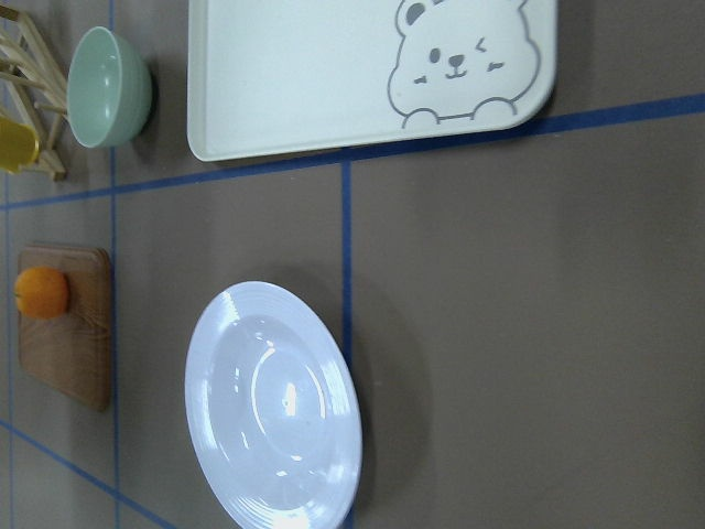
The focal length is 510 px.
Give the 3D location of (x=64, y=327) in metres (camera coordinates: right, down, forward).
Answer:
(-0.422, 0.095, 0.743)

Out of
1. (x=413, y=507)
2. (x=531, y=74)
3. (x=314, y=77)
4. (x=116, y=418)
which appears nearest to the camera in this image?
(x=531, y=74)

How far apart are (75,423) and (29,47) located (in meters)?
0.598

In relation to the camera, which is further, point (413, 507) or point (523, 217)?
point (413, 507)

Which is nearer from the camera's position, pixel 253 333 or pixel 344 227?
pixel 344 227

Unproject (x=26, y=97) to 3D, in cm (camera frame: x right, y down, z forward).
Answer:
(-53.9, -27.4, 83.8)

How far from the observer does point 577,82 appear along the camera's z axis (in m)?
0.306

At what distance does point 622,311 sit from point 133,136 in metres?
0.549

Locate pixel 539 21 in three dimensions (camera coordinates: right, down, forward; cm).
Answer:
(11.7, -15.1, 31.8)

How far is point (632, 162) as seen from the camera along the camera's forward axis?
287mm

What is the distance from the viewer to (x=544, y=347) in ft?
1.047

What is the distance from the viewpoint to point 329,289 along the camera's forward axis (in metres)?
0.433

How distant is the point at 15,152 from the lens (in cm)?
73.2

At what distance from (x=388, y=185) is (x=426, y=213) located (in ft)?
0.136

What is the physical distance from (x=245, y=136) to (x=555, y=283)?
1.062 feet

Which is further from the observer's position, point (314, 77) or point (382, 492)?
point (314, 77)

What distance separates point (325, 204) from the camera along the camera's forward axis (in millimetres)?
435

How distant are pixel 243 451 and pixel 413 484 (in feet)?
0.570

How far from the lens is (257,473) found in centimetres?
46.0

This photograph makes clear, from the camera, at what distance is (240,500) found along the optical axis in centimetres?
46.0

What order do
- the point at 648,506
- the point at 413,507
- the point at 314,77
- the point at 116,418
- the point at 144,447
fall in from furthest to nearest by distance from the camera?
the point at 116,418 > the point at 144,447 > the point at 314,77 > the point at 413,507 > the point at 648,506

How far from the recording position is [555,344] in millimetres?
315

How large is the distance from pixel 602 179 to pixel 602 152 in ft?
0.051
